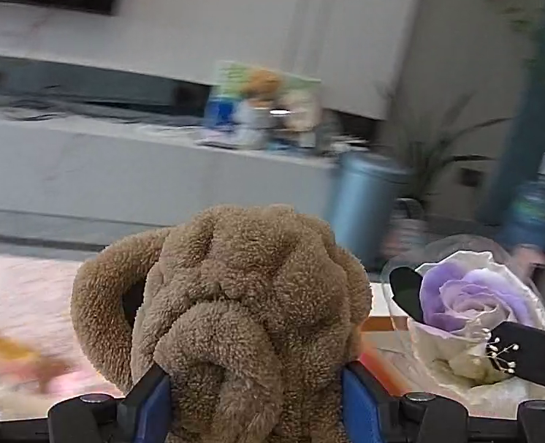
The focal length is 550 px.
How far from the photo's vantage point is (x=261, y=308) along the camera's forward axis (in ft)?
0.446

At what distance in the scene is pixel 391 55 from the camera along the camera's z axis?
86.15 inches

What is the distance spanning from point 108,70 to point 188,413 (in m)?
1.923

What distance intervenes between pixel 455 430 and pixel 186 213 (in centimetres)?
185.4

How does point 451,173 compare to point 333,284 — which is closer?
point 333,284

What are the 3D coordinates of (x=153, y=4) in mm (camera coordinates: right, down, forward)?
(-421, -783, 1816)

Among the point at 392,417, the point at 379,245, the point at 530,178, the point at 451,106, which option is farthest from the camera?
the point at 530,178

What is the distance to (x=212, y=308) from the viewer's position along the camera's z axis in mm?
134

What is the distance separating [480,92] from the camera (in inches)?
94.53

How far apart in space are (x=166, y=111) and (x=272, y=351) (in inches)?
77.24

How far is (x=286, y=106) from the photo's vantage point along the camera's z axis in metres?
2.057

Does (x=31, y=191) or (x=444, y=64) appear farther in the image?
(x=444, y=64)

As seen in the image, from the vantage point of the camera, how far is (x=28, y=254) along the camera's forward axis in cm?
148.5

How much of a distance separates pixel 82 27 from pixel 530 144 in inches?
86.42

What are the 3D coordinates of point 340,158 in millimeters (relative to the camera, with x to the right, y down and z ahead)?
(247, -232, 1981)

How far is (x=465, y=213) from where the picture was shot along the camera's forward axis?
2.651 metres

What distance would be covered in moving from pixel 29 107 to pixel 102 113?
10.76 inches

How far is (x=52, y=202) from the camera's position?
1736mm

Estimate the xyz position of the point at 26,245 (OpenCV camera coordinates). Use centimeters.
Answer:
(-74.1, 6.8, 152.8)

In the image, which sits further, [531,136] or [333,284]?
[531,136]

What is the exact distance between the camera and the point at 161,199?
6.106ft

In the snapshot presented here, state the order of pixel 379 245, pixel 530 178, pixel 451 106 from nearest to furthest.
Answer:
1. pixel 379 245
2. pixel 451 106
3. pixel 530 178

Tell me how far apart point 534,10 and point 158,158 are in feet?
6.329
